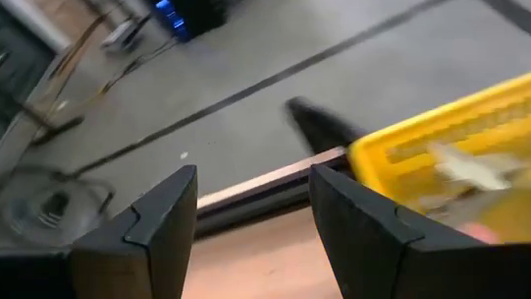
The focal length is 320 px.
Lateral offset direction of the yellow bin @ (458, 143) relative to the TCP: left or right?

Right

Is the gripper going to be short of the yellow bin @ (458, 143) even after moving 20 centimeters in the direction it points? (Y/N)

N

